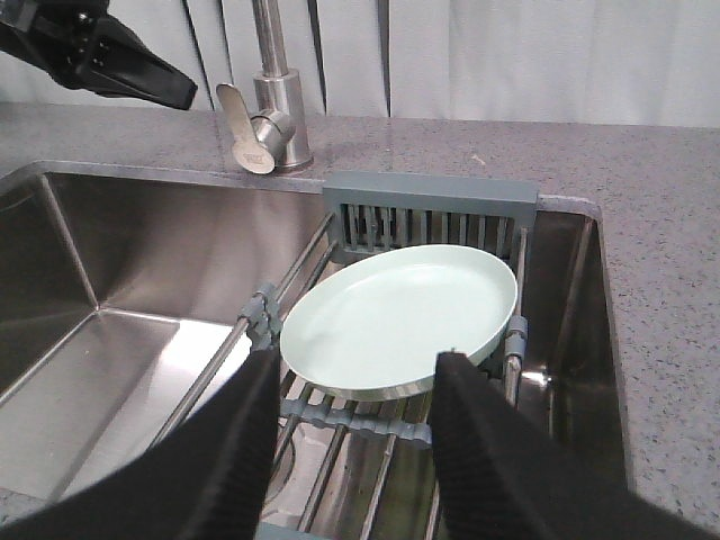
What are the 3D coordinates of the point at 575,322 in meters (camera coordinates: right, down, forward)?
(0.180, 0.060, 0.464)

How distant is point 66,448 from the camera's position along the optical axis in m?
0.54

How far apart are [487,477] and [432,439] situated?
36mm

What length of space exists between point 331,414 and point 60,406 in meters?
0.34

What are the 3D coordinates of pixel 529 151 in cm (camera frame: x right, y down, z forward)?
(17.2, -9.9, 56.4)

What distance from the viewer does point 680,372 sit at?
11.92 inches

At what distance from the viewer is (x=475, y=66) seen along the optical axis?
0.62 m

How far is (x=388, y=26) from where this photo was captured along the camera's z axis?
623 mm

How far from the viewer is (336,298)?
487 millimetres

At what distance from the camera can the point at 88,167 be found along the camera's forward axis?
2.058 ft

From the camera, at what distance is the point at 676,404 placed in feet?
0.94

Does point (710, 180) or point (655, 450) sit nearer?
point (655, 450)

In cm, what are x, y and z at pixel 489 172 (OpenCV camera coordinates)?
(12.5, -7.3, 53.2)

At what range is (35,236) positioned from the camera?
644 mm

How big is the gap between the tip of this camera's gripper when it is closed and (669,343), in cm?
27.0

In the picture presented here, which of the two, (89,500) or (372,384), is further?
(372,384)

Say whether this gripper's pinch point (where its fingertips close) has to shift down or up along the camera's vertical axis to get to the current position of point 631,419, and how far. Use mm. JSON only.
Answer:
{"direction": "down", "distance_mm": 54}

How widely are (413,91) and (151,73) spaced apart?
327 mm

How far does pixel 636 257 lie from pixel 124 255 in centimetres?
54.5

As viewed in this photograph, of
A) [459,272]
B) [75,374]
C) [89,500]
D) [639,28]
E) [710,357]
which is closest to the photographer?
[89,500]

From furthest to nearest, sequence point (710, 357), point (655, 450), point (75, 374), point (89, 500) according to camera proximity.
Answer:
1. point (75, 374)
2. point (710, 357)
3. point (655, 450)
4. point (89, 500)

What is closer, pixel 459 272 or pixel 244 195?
pixel 459 272

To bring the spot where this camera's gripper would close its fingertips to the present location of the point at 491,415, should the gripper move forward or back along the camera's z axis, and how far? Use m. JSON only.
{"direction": "back", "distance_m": 0.030}

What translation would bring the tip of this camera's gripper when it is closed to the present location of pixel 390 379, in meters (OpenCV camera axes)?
(0.022, 0.058, 0.258)

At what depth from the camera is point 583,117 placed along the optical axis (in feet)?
2.01

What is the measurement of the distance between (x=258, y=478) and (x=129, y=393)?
21.73 inches

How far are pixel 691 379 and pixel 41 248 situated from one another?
65.0 cm
